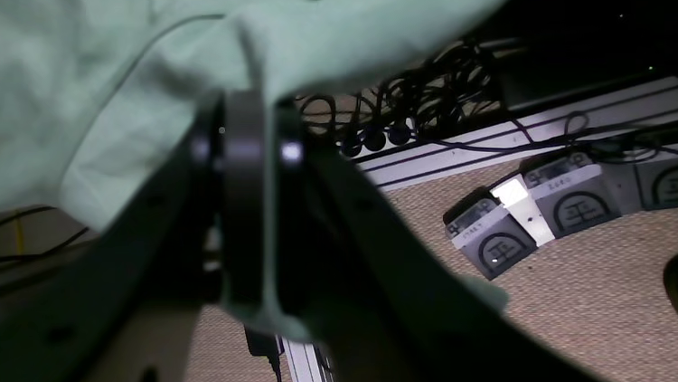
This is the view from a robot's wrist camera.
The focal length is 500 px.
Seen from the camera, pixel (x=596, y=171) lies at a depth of 30.8in.
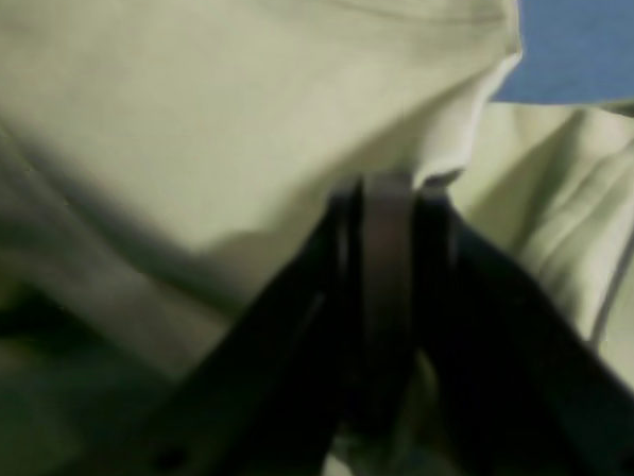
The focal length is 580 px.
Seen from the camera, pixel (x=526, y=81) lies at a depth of 7.5in.
